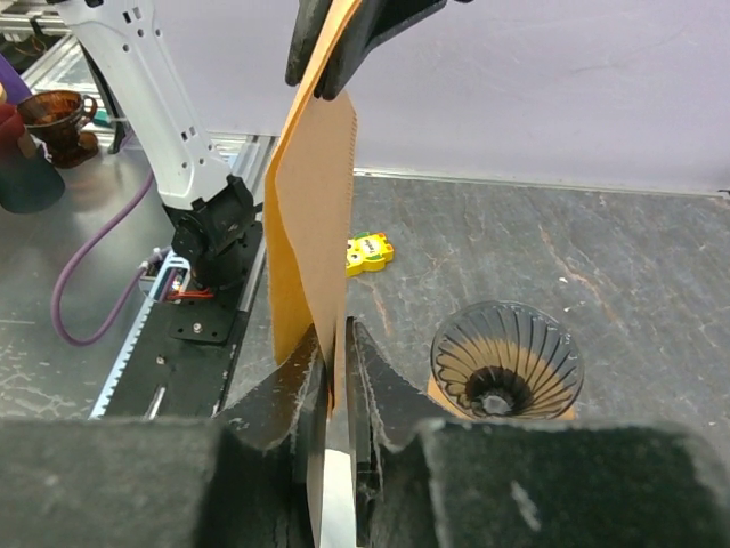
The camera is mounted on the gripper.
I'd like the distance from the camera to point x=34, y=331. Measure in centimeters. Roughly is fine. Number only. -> 55
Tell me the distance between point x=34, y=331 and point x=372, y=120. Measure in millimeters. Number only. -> 556
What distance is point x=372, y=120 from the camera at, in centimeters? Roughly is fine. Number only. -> 79
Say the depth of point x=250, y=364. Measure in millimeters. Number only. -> 540
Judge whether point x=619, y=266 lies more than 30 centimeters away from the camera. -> yes
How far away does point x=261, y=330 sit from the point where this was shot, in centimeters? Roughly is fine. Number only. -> 57
